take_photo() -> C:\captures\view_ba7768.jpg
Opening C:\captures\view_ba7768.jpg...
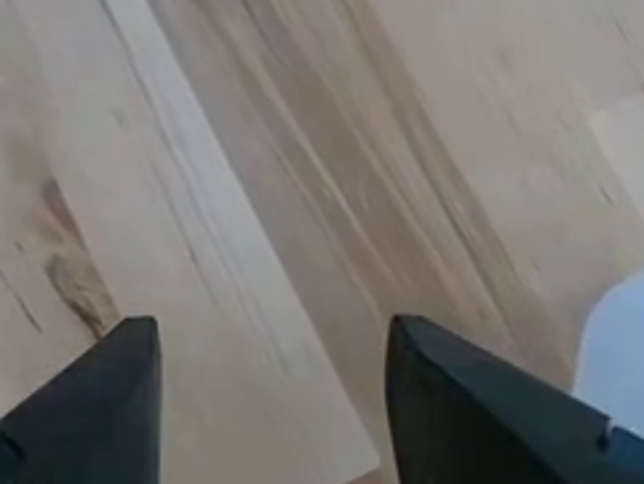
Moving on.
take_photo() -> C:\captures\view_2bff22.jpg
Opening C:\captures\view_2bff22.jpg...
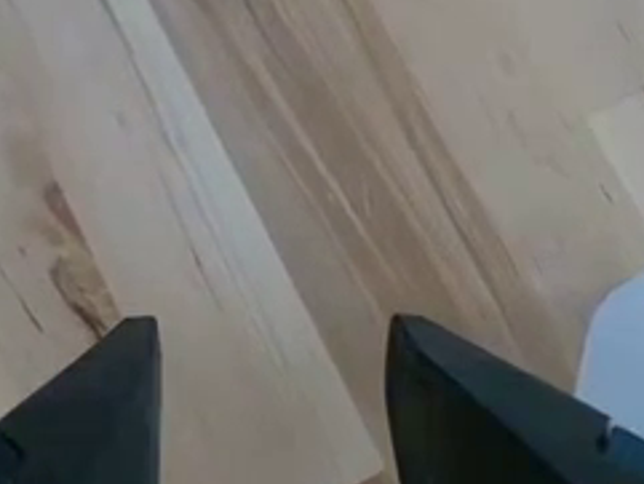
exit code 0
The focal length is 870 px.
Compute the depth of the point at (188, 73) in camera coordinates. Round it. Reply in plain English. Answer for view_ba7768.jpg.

Looking through the camera, the point at (188, 73) is about 23 cm away.

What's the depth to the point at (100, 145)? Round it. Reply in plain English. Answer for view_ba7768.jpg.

The distance between the lens and the point at (100, 145) is 23 cm.

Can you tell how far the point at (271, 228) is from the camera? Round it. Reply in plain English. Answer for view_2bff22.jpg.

Along the camera's viewing axis, the point at (271, 228) is 23 cm out.

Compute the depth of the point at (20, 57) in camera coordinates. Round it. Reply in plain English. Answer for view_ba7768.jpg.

The point at (20, 57) sits 23 cm from the camera.

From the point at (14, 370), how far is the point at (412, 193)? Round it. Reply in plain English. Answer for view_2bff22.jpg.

The distance separating the point at (14, 370) and the point at (412, 193) is roughly 12 cm.

